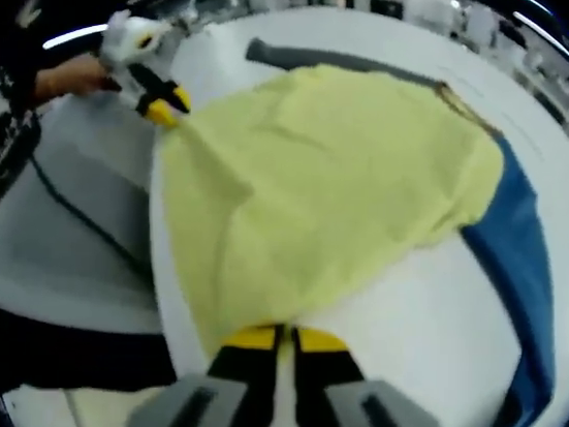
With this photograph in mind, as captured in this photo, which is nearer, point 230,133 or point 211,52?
point 230,133

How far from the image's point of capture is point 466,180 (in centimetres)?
13.6

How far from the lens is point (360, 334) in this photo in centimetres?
10.8

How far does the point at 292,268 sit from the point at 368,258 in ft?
0.162

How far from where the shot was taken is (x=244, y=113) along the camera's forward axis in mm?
242

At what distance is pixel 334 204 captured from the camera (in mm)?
156

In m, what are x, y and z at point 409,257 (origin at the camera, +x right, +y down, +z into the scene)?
(0.085, 0.029, 0.128)

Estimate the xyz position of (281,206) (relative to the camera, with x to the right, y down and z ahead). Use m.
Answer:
(-0.002, -0.005, 0.161)

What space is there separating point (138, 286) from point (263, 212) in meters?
0.122

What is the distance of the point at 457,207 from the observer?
0.130 m

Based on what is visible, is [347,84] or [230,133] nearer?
[230,133]

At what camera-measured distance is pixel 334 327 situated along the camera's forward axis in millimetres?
114

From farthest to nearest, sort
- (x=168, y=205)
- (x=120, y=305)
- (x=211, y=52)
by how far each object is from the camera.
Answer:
(x=211, y=52), (x=168, y=205), (x=120, y=305)

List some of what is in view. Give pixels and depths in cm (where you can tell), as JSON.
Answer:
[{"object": "garment", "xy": [325, 185], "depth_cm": 16.6}, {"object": "blue sleeve", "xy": [522, 257]}, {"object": "grey chair", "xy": [57, 257]}, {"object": "grey sleeve", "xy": [336, 58], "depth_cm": 31.6}]

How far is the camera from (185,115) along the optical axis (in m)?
0.274

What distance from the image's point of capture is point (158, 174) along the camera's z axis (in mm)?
216

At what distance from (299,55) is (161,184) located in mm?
349

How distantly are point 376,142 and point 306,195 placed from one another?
0.091 m
